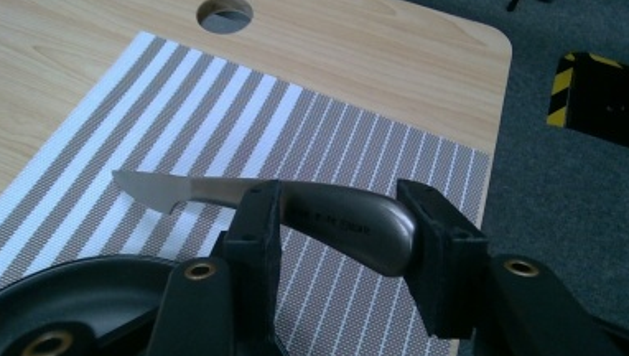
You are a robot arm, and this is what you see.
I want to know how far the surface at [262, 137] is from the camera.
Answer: That's 10.4 inches.
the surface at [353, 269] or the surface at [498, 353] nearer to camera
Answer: The surface at [498, 353], by the look of it.
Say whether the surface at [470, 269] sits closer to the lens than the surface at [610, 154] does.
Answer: Yes
